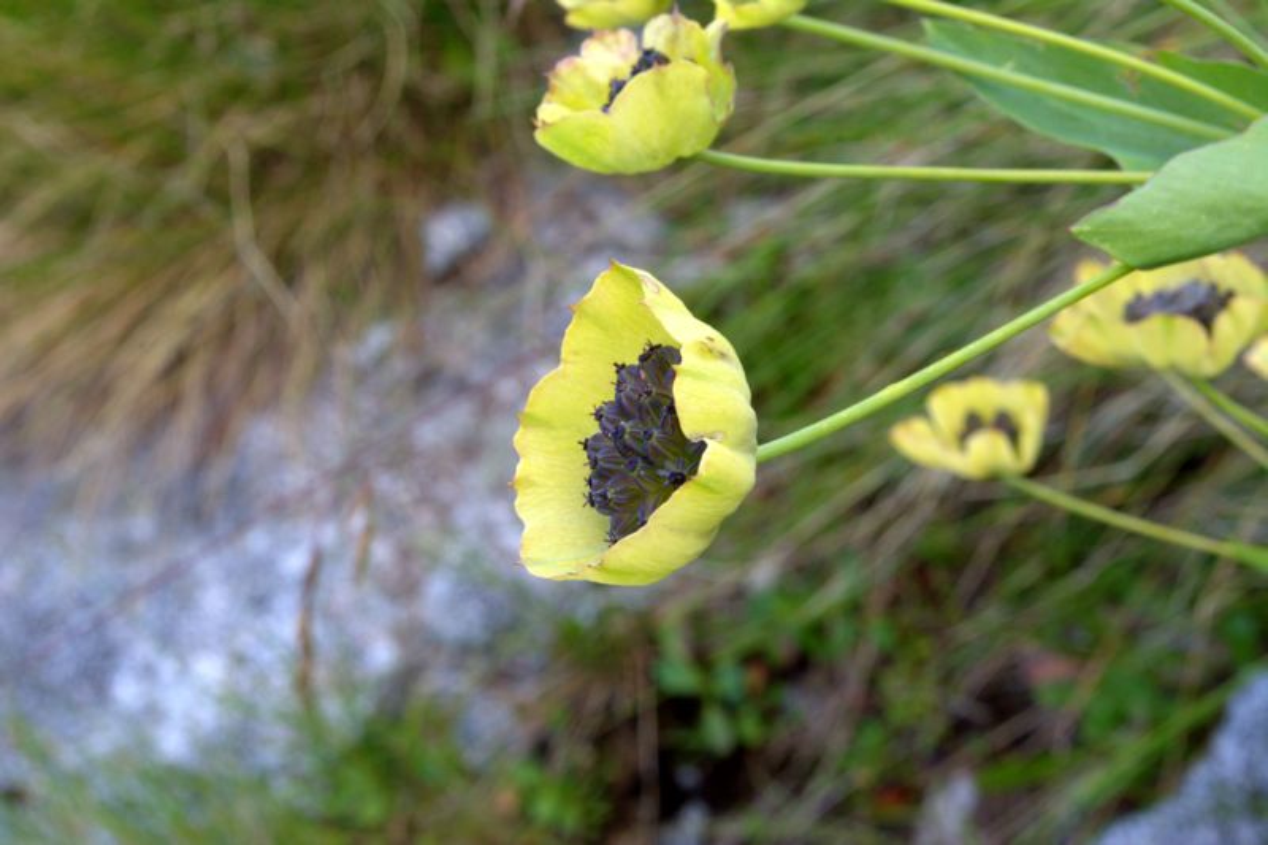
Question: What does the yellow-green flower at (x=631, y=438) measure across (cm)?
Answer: 1.5 cm

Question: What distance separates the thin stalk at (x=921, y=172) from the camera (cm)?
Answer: 10.3 cm

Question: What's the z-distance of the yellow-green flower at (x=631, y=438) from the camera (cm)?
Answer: 10.1 cm

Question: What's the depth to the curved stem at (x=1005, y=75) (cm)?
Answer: 10.7 cm

